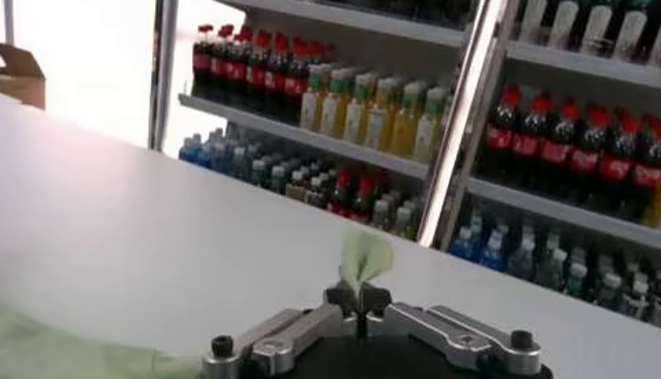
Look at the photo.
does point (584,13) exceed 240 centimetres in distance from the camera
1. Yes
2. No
2.
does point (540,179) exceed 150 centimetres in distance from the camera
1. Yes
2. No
2.
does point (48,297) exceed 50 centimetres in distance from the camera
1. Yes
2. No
2.
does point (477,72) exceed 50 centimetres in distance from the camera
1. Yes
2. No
1.
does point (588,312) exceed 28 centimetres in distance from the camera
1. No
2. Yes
2.
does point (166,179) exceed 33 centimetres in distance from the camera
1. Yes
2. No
1.
